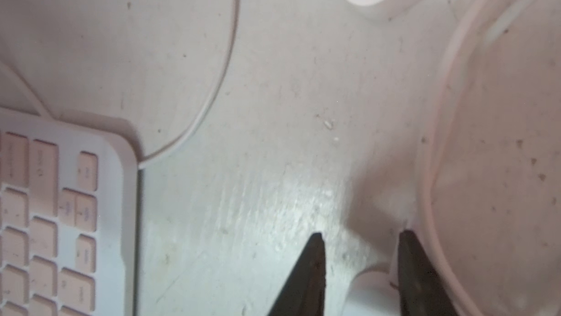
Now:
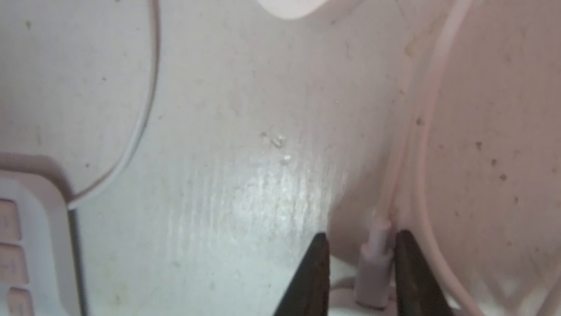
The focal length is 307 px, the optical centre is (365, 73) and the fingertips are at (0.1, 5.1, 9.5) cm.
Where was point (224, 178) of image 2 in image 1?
[277, 154]
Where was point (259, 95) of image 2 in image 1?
[317, 80]
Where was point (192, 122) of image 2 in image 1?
[255, 100]
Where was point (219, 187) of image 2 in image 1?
[272, 162]
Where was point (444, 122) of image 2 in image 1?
[488, 119]
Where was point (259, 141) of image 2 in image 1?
[313, 122]
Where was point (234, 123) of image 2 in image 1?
[292, 104]
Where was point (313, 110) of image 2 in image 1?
[365, 97]
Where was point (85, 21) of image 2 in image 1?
[175, 5]
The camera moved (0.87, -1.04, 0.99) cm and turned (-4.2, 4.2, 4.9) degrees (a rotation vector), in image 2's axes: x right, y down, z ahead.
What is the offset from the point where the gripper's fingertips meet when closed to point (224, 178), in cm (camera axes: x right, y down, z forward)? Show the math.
In image 1: (277, 154)
Lens distortion: small
Without the rotation = (277, 154) rotated by (4.2, -4.2, -4.9) degrees = (260, 140)
Parallax in y = 140 − 178 = -38 px
Pixels from centre = 140 − 73 = 67 px
Depth = (focal length × move down − pixels from centre × move ahead) / parallax = (307 × (-1.04) − 67 × 0.99) / (-38) = (-319.28 − 66.33) / (-38) = -385.61 / (-38) = 10.1 cm
Right of the camera ≈ -4.7 cm
Down from the camera ≈ 3.2 cm
Offset = (right, down, depth) − fingertips = (-4.7, 3.2, 10.1) − (0.1, 5.1, 9.5) = (-4.8, -1.9, 0.6) cm
Between the fingers? maybe
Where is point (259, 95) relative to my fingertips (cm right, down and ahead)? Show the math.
In image 1: (317, 80)
Lens distortion: small
Without the rotation = (317, 80) rotated by (4.2, -4.2, -4.9) degrees = (293, 63)
Parallax in x = 293 − 259 = 34 px
Pixels from centre = 293 − 365 = -72 px
Depth = (focal length × move right − pixels from centre × move ahead) / parallax = (307 × 0.87 − (-72) × 0.99) / 34 = (267.09 − (-71.28)) / 34 = 338.37 / 34 = 10.0 cm
Right of the camera = (x − centre x) × depth / focal length = (259 − 365) × 10.0 / 307 = -3.5 cm
Down from the camera = (y − centre y) × depth / focal length = (95 − 73) × 10.0 / 307 = 0.7 cm
Offset = (right, down, depth) − fingertips = (-3.5, 0.7, 10.0) − (0.1, 5.1, 9.5) = (-3.6, -4.4, 0.5) cm
Between the fingers? no
